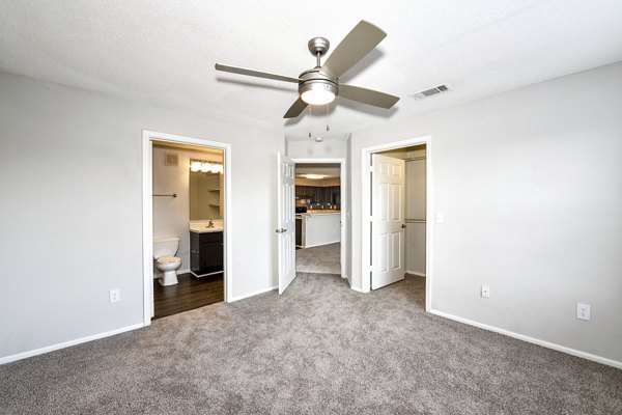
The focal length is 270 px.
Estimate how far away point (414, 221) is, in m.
4.715
